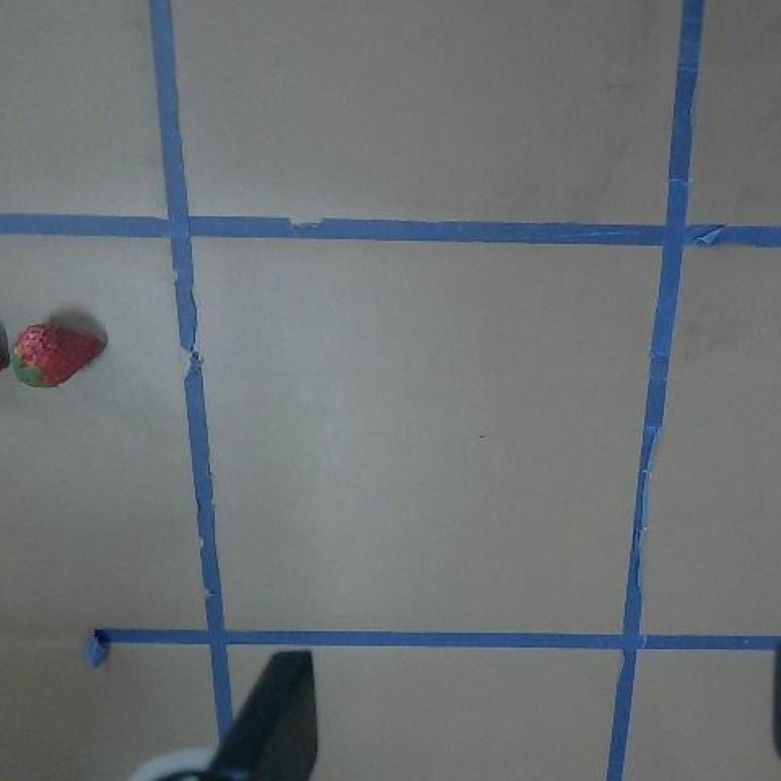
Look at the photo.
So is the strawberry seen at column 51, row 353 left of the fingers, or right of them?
Left

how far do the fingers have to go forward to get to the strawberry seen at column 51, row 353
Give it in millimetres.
~206 mm

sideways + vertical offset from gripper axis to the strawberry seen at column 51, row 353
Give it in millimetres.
Left: 221 mm and up: 55 mm

